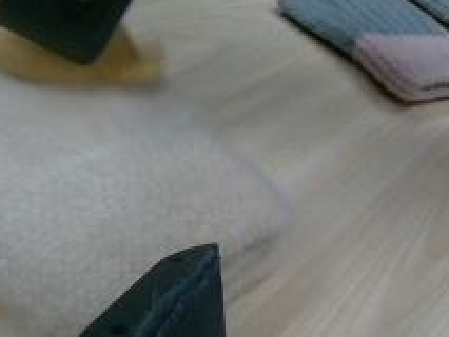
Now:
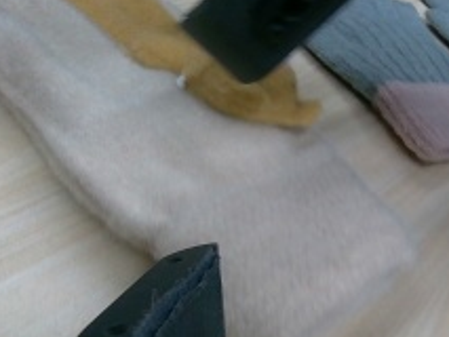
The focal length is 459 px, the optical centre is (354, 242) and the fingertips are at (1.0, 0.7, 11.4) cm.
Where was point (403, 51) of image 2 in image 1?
[377, 11]
